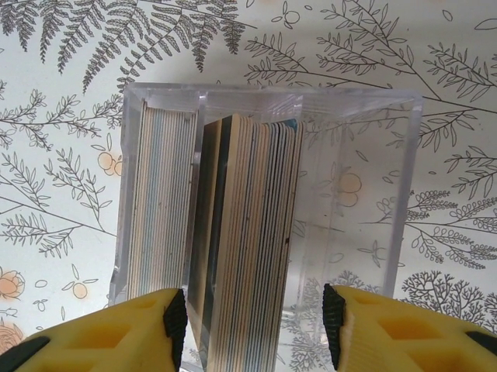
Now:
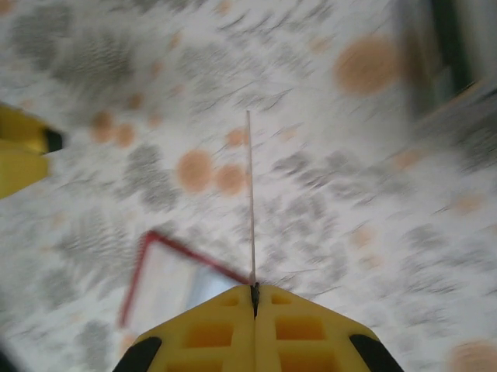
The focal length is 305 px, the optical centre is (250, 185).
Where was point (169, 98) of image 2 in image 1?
out of view
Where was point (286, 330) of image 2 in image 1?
on the gripper
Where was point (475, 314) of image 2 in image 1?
out of view
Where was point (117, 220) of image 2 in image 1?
out of view
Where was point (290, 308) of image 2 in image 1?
on the gripper
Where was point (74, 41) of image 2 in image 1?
out of view
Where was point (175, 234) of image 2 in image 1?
out of view
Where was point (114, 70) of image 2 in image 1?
out of view
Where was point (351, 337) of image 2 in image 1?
on the gripper
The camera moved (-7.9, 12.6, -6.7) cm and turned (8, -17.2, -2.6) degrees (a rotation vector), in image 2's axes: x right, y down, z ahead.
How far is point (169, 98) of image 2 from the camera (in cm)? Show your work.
In image 1: out of view, so can't triangulate
Estimated depth ≈ 31.3 cm
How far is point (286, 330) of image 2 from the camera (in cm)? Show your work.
In image 1: it moves with the camera, so can't triangulate
Estimated depth ≈ 7.1 cm
